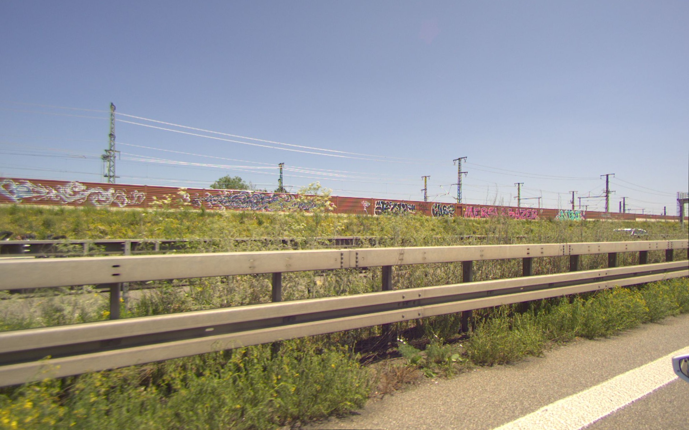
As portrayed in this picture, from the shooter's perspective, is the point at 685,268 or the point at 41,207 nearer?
the point at 685,268

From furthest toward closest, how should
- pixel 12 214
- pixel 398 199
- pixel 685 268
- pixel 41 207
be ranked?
pixel 398 199 > pixel 41 207 > pixel 12 214 > pixel 685 268

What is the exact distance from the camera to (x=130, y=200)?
31687 millimetres

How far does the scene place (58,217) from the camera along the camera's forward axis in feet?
87.8

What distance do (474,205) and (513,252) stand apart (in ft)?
173

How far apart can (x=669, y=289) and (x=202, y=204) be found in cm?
3296

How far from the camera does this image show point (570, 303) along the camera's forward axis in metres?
4.87

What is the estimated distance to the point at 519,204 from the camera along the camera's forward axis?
59983mm

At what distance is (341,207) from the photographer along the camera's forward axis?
42.8m

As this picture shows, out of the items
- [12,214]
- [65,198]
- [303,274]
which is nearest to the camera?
[303,274]

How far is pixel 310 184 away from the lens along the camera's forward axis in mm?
4901

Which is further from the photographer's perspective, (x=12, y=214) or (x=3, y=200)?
(x=3, y=200)

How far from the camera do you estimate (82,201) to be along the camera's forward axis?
29782 mm

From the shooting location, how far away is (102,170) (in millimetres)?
38397

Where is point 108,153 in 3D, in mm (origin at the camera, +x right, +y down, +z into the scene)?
(-26089, -6773, 38648)

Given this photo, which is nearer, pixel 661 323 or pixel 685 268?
pixel 661 323

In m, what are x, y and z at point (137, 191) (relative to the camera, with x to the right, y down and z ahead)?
(-18.98, -2.31, 31.99)

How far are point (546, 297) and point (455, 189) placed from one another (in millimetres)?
63458

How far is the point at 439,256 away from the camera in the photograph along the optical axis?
4.26 m

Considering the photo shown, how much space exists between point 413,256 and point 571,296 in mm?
2604

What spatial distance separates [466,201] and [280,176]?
38.3 meters

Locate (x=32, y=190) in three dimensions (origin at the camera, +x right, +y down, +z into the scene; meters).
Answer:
(-25.23, -2.06, 28.32)

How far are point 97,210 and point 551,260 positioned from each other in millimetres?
32537
